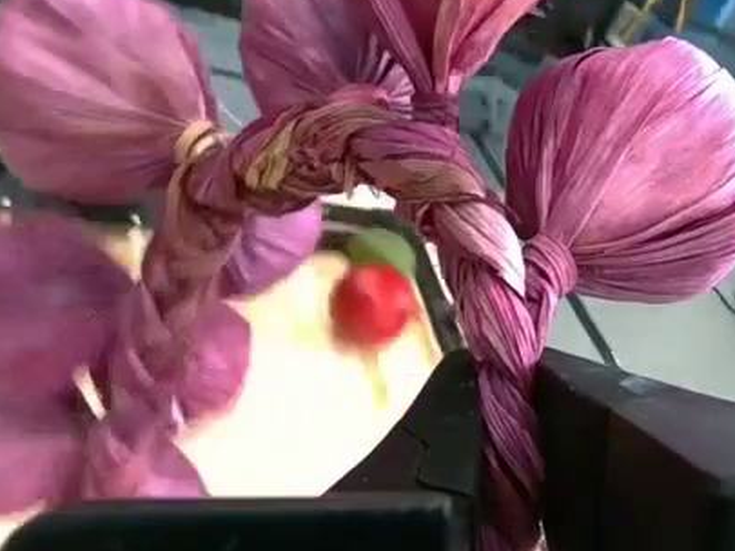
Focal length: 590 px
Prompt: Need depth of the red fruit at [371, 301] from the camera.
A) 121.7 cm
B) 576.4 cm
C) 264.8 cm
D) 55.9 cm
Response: D

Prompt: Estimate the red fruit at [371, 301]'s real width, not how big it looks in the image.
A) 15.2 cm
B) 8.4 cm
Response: B

